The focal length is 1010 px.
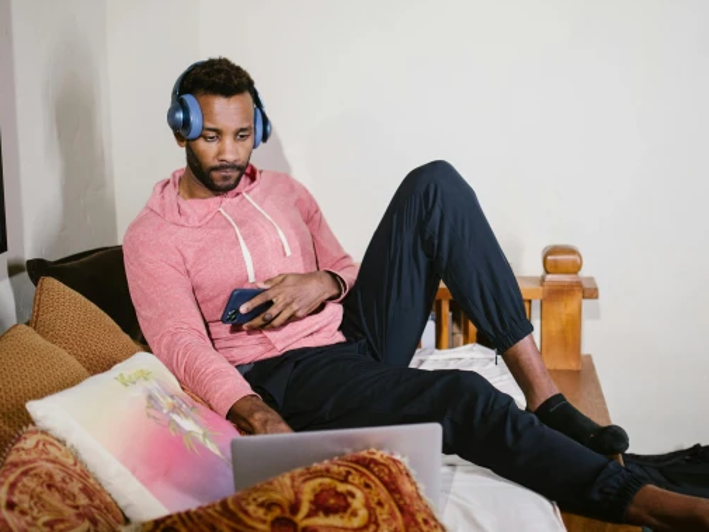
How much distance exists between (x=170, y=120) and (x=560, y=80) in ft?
3.54

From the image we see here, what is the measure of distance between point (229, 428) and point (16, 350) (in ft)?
1.24

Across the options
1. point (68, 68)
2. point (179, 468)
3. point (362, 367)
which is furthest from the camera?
point (68, 68)

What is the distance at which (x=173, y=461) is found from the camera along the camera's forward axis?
1.55 meters

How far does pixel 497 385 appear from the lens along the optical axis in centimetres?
223

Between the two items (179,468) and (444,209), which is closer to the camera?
(179,468)

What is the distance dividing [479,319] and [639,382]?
3.00ft

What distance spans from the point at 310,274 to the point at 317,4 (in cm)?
85

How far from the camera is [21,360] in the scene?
1623mm

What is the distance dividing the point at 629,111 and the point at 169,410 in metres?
1.51

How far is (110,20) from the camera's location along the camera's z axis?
2634 mm

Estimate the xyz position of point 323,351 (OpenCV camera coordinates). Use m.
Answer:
(-0.06, 0.17, 2.06)

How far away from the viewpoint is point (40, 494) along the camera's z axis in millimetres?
1329

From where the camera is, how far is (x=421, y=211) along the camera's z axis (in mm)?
2024

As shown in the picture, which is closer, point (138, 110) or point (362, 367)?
point (362, 367)

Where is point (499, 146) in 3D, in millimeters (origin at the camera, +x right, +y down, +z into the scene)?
(382, -316, 2634)

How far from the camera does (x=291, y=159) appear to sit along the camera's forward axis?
269cm

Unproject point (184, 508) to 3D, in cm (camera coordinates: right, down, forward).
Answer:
(-25, 36, 153)

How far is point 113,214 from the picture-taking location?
274cm

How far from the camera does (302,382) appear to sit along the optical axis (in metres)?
1.99

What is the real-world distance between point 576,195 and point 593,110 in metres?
0.23

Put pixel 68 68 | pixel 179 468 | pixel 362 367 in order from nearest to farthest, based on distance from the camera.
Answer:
pixel 179 468 → pixel 362 367 → pixel 68 68

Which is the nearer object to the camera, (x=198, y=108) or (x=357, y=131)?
(x=198, y=108)
